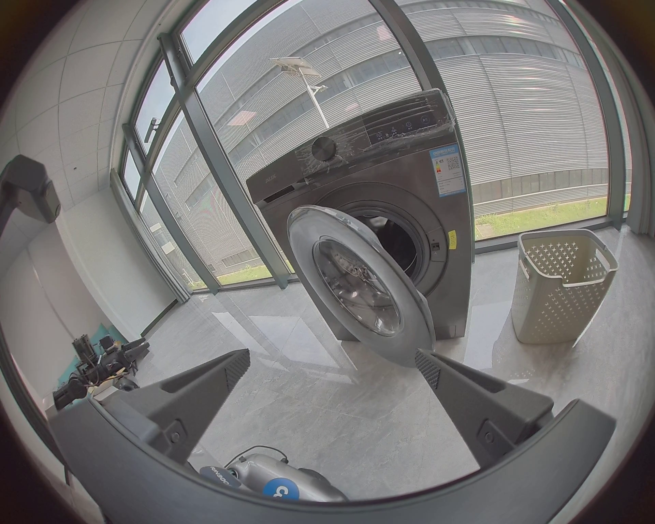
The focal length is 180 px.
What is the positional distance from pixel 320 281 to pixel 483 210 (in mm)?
1032

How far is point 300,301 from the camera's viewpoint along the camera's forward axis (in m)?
1.330

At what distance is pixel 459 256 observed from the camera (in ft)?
1.373

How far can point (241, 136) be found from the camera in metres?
1.059

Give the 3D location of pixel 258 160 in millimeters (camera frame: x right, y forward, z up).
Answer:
(-503, 1128, 736)

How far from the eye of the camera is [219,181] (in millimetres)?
1160

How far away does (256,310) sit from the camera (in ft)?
4.905

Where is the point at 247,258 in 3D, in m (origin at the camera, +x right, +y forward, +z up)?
(-0.840, 1.766, 0.034)

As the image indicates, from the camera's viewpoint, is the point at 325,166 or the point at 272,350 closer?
the point at 325,166

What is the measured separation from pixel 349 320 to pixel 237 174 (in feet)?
4.528

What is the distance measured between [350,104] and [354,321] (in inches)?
42.36

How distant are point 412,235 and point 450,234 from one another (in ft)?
0.331

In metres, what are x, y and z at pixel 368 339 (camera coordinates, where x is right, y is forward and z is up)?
(0.125, 0.512, -0.240)

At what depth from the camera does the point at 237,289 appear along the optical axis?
2.115 meters

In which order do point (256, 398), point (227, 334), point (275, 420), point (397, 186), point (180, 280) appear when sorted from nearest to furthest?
point (397, 186)
point (275, 420)
point (256, 398)
point (227, 334)
point (180, 280)

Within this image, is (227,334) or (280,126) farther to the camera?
(227,334)

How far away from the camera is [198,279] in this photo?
2.552m

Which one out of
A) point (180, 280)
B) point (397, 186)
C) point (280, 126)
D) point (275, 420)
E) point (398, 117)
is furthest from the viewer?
point (180, 280)

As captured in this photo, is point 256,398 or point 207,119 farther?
point 207,119

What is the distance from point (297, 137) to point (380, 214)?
2.943 feet

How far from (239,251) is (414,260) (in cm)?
169.9

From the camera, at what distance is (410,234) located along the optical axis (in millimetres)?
443

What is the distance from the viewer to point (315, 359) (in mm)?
831
